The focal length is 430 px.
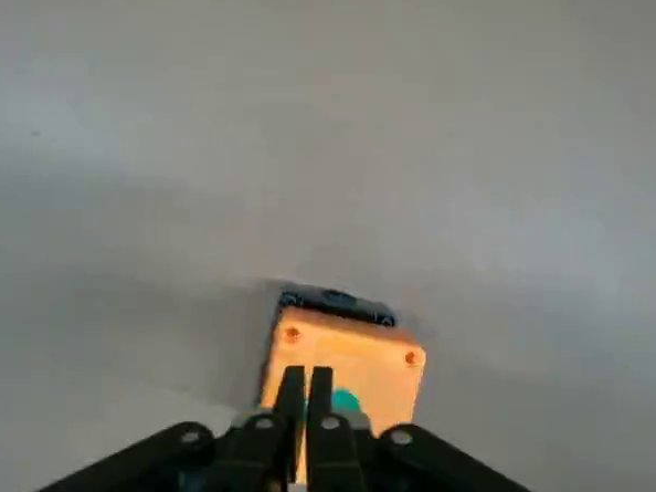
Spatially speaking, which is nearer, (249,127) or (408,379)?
(408,379)

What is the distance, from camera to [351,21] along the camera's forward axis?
273 millimetres

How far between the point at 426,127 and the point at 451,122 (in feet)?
0.054

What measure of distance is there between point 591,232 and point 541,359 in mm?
93

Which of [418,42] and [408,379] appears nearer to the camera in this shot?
[408,379]

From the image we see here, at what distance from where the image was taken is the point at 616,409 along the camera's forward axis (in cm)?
29.5

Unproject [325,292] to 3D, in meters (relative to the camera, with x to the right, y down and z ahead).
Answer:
(-0.002, 0.030, 0.282)

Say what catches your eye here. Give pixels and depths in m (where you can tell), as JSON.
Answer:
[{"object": "orange box", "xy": [352, 355], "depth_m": 0.190}, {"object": "green button", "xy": [346, 399]}]

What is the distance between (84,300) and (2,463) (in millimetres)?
121

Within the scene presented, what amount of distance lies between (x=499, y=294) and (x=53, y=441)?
0.311 m

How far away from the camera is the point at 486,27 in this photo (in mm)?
277

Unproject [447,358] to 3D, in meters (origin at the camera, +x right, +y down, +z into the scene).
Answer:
(0.081, 0.076, 0.288)

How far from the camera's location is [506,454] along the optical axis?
0.962 feet

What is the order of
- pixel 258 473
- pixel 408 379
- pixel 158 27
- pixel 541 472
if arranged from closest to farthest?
pixel 258 473 < pixel 408 379 < pixel 158 27 < pixel 541 472

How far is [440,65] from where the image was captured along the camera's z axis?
27.7 cm

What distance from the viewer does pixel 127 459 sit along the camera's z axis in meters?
0.095

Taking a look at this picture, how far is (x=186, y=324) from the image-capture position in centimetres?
27.9

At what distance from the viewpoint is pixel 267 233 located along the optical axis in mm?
278
